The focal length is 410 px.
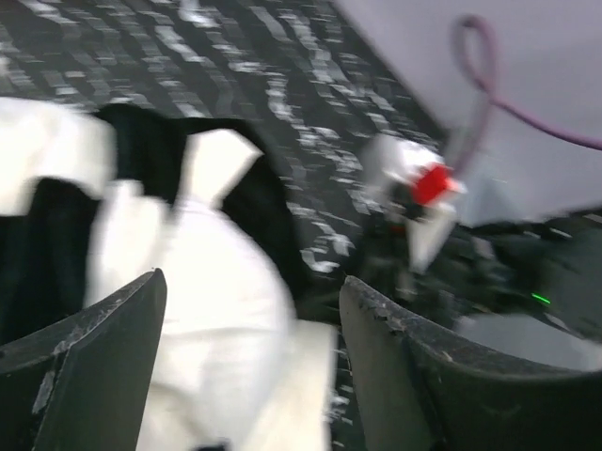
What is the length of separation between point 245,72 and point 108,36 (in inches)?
6.38

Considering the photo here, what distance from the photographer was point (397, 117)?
66.4 centimetres

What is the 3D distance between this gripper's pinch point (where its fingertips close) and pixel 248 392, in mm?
120

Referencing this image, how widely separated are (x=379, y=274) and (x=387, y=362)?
188mm

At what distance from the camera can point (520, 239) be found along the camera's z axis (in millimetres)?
275

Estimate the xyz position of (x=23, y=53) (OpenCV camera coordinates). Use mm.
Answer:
(-253, -158, 343)

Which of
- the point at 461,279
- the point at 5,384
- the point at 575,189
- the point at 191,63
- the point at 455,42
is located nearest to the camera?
the point at 5,384

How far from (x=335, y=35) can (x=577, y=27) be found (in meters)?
0.32

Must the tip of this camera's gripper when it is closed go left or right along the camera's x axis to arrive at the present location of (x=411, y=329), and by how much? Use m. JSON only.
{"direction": "right", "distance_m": 0.043}

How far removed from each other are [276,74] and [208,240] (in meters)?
0.35

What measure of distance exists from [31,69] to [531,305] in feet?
1.42

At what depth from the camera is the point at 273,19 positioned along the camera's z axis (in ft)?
1.80

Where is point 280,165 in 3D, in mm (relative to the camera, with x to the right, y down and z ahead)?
(-26, -72, 495)

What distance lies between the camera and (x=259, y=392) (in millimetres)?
245

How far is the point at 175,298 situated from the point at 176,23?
14.41 inches

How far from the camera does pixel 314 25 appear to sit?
595 mm

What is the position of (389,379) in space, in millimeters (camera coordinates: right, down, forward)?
(19, 34, 91)

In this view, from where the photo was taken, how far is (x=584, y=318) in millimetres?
219

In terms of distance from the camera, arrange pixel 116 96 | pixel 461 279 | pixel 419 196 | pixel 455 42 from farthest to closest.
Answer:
pixel 455 42, pixel 116 96, pixel 461 279, pixel 419 196

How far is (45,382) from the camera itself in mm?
59

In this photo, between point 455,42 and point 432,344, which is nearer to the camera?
point 432,344

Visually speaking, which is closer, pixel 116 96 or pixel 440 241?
pixel 440 241

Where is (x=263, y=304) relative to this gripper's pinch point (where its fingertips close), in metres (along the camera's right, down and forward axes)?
(-0.004, 0.031, 0.106)

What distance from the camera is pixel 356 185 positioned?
570 mm

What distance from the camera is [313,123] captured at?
21.52 inches

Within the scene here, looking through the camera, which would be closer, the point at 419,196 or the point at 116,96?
the point at 419,196

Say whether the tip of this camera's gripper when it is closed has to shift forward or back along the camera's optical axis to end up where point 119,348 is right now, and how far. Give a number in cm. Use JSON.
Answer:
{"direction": "back", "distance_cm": 5.5}
